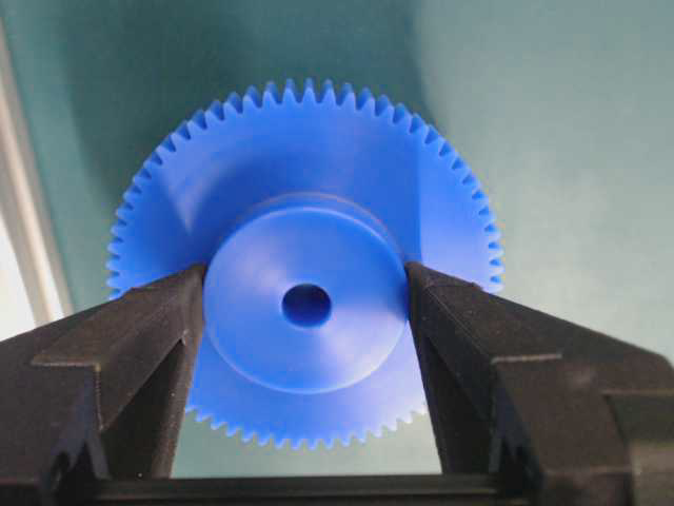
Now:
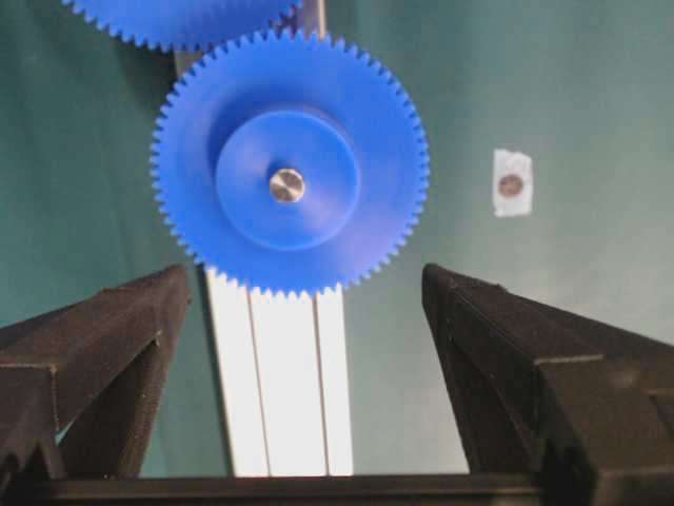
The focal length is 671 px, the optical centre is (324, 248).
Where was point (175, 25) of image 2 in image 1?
out of view
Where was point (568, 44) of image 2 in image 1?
[383, 16]
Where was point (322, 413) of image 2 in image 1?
out of view
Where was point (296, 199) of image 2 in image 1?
moved
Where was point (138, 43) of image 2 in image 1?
out of view
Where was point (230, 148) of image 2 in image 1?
moved
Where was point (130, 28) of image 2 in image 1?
out of view
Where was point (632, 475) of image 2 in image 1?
on the gripper
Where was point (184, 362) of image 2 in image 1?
out of view
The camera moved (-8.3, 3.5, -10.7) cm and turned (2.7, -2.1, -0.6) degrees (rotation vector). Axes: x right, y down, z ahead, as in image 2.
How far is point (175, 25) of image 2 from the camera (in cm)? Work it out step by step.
Same point in image 1: out of view, so can't triangulate
Depth by eye ≈ 24.3 cm
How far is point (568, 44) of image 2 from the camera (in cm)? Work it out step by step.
Same point in image 1: (383, 16)
Lens distortion: small
Without the rotation = (383, 16) rotated by (-2.7, 2.1, 0.6) degrees = (409, 51)
Shift in x = 409 - 568 = -159 px
Pixels from centre = 409 - 324 = 85 px
Depth = (focal length * move right - pixels from centre * move ahead) / shift = (671 * (-8.3) - 85 * (-10.7)) / (-159) = (-5569.3 - (-909.5)) / (-159) = -4659.8 / (-159) = 29.3 cm
